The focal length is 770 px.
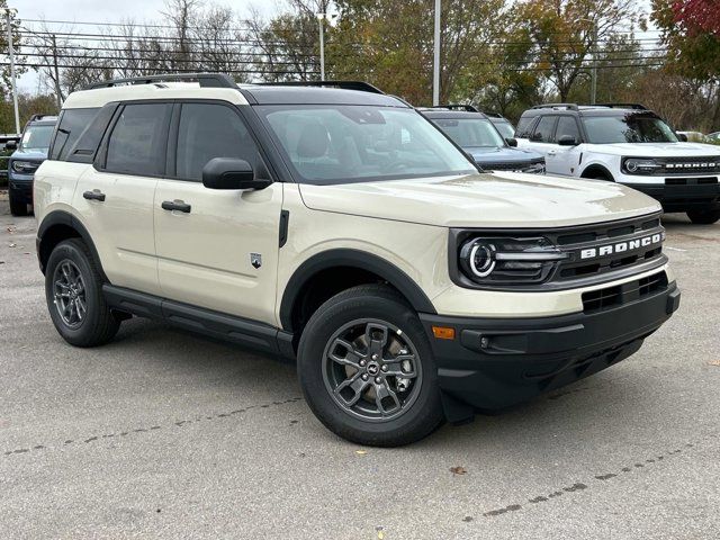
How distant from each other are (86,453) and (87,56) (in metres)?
50.5

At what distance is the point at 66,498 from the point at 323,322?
143 centimetres

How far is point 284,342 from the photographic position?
4.20 m

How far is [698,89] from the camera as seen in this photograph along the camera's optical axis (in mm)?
38562

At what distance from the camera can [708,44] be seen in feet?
53.9

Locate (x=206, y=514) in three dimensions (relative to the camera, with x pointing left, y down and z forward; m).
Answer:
(0.65, 1.04, 3.27)

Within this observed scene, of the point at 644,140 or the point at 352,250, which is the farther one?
the point at 644,140

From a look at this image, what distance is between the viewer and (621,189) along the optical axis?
4371mm

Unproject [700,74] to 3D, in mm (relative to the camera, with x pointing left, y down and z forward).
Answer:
(-7620, -4370, 17172)

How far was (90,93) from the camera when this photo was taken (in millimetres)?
5719

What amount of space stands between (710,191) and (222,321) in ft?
29.6

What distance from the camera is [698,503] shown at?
327 centimetres

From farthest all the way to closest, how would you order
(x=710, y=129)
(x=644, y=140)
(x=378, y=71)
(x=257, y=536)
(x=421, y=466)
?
(x=710, y=129) → (x=378, y=71) → (x=644, y=140) → (x=421, y=466) → (x=257, y=536)

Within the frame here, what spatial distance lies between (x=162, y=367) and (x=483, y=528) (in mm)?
2976

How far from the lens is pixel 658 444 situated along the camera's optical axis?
3877 millimetres

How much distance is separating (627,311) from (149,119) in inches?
128

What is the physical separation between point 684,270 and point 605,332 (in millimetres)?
5583

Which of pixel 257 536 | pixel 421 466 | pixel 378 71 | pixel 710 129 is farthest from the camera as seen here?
pixel 710 129

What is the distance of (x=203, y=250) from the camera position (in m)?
4.54

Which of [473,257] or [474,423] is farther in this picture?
[474,423]

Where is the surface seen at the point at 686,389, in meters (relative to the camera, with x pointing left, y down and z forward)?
(-1.99, 0.73, 4.68)

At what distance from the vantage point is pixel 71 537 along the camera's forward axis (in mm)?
3100

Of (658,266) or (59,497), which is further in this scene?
(658,266)
